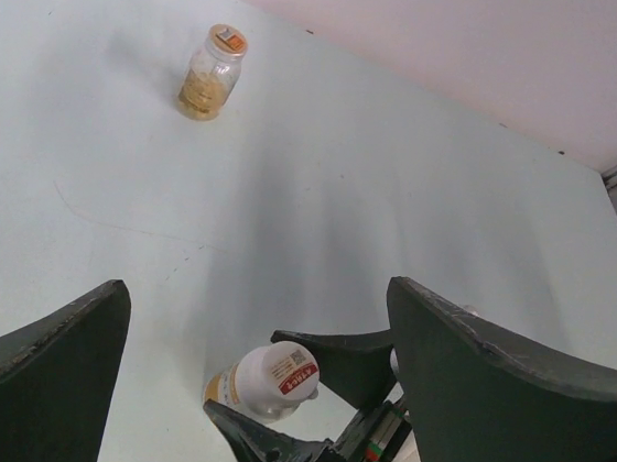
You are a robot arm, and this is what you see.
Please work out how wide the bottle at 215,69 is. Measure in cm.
~4.9cm
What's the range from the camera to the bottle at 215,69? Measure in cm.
~46.0cm
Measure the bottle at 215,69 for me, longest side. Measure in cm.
~10.1cm
